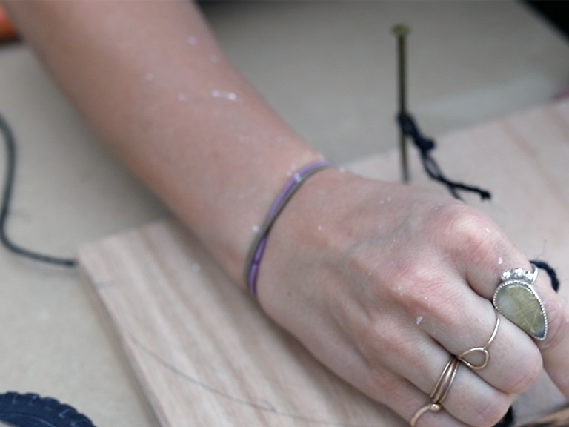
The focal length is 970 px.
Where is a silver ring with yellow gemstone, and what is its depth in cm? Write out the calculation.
Location: (521, 302)
Edges: (507, 270), (540, 339)
Apparent size = √((540 - 507)² + (339 - 270)²) = 76 px
Physical size ≈ 3.2 cm
Distance from the camera = focal length × physical size / apparent size = 970 × 3.2 / 76 = 40.8 cm
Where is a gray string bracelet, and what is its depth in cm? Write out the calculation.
Location: (272, 217)
Edges: (244, 278), (314, 161)
Apparent size = √((314 - 244)² + (278 - 161)²) = 136 px
Physical size ≈ 6.7 cm
Distance from the camera = focal length × physical size / apparent size = 970 × 6.7 / 136 = 47.8 cm
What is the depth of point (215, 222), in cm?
49.0
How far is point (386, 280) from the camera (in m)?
0.42
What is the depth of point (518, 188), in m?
0.56
